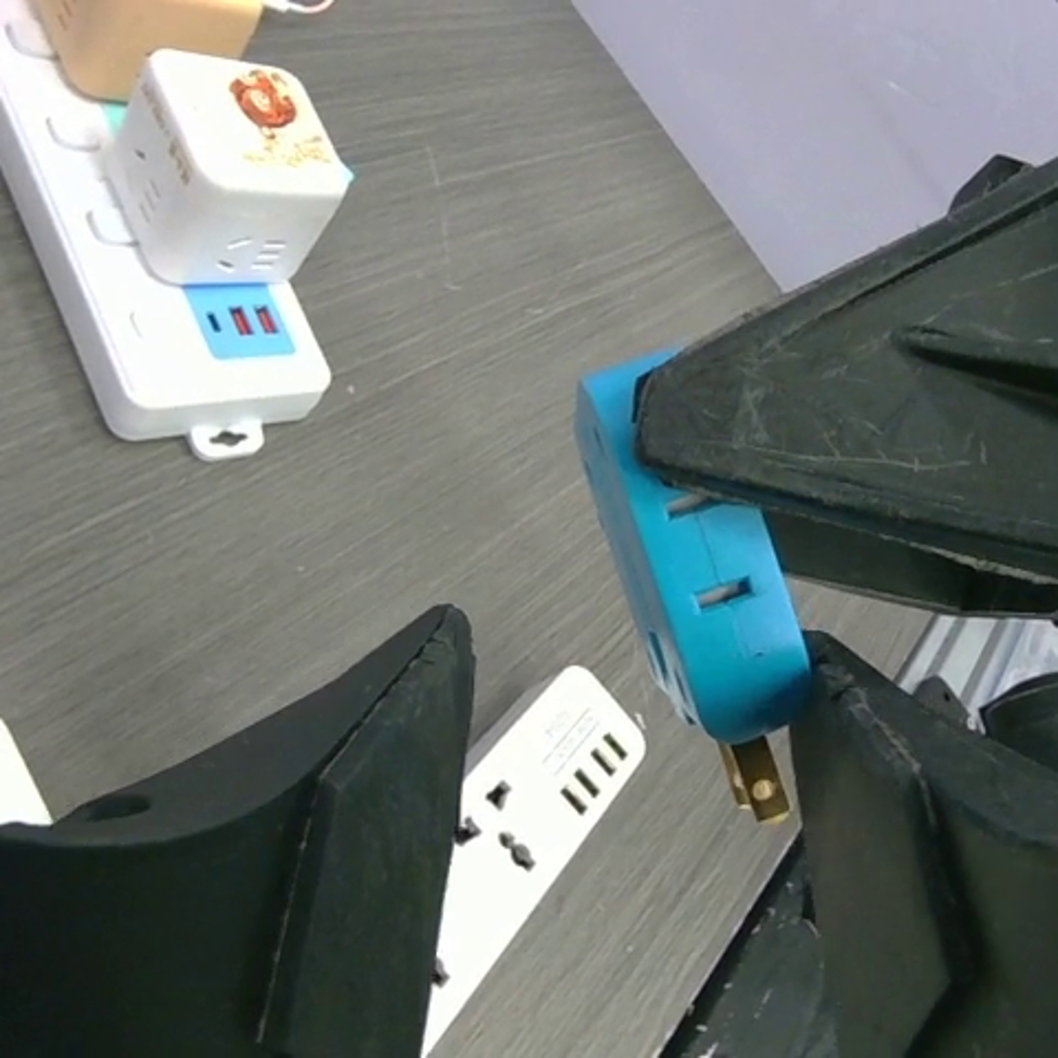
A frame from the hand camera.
In the image, does the white charger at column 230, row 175 appear up or down from the white power strip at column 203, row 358? Up.
Assuming the camera doesn't move, which way should the white power strip be pushed sideways so it sits in the horizontal centre of the image? Right.
Is the white charger too wide for the robot's fingers, which open to 18 centimeters? No.
